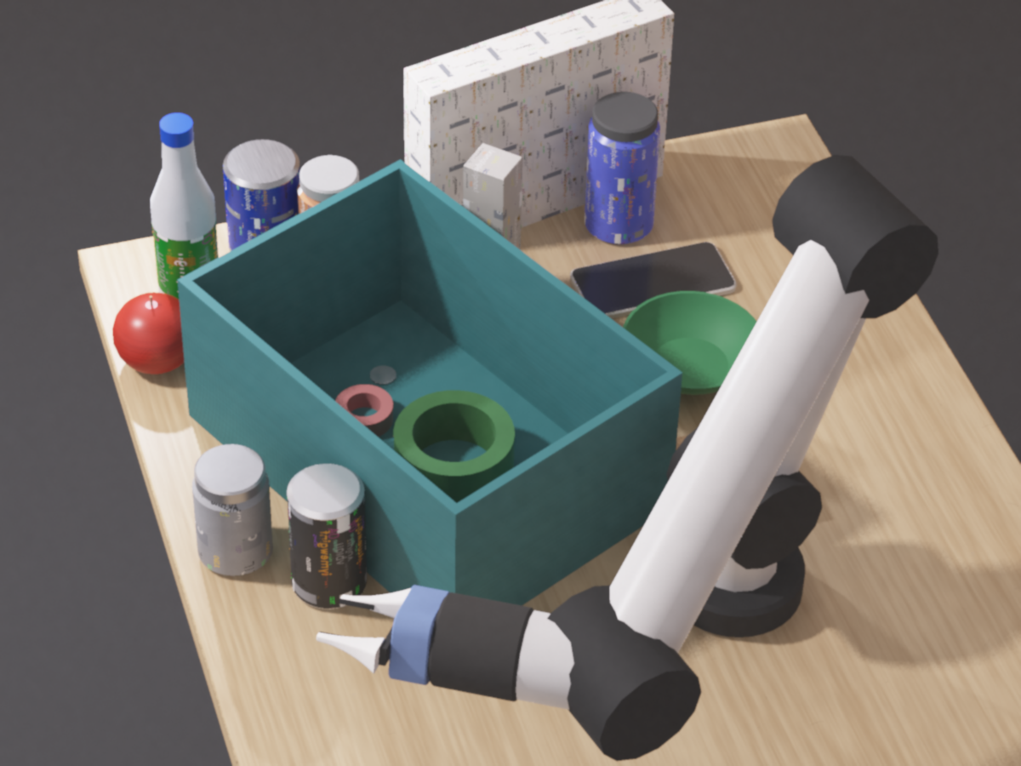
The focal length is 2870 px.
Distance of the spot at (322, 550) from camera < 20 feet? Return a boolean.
True
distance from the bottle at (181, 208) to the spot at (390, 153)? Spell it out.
Four feet.
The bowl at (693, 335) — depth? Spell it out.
Nine feet.
